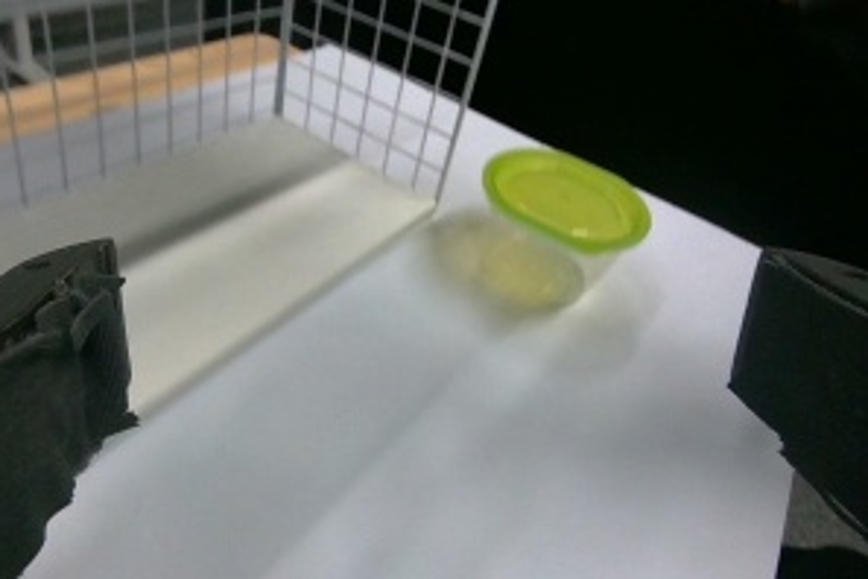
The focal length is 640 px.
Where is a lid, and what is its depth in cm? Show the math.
Position in the image: (553, 194)
Opposite edges: (490, 163), (644, 234)
Size in the image = √((644 − 490)² + (234 − 163)²) = 170 px
Physical size ≈ 9.9 cm
Distance from the camera = focal length × physical size ÷ size in the image = 640 × 9.9 ÷ 170 = 37.3 cm
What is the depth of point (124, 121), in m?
0.47
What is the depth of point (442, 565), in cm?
25.3
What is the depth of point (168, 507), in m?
0.25
